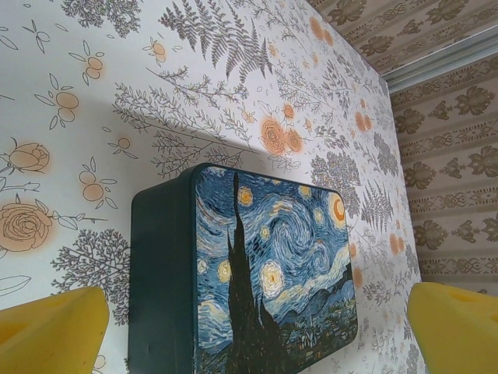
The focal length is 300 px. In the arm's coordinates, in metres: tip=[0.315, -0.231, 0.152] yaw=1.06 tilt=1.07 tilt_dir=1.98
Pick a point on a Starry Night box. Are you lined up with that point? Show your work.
Starry Night box: at (272, 273)
Where the gripper would land if lowered straight down: (89, 295)
Gap right in the picture: about 0.082 m
Gap up in the picture: about 0.013 m
Picture right, in the arm's axes = (cos(yaw), sin(yaw)) = (cos(1.06), sin(1.06)) = (0.489, 0.872)
Picture up, in the arm's axes = (-sin(yaw), cos(yaw)) = (-0.872, 0.489)
Move = gap right * picture right + gap up * picture up = 0.082 * (0.489, 0.872) + 0.013 * (-0.872, 0.489) = (0.029, 0.078) m
Goal = tip + move = (0.315, -0.231) + (0.029, 0.078) = (0.344, -0.153) m
Distance to move = sqrt(0.029^2 + 0.078^2) = 0.083 m
Lined up (within 0.02 m)? 0.083 >= 0.02, so no
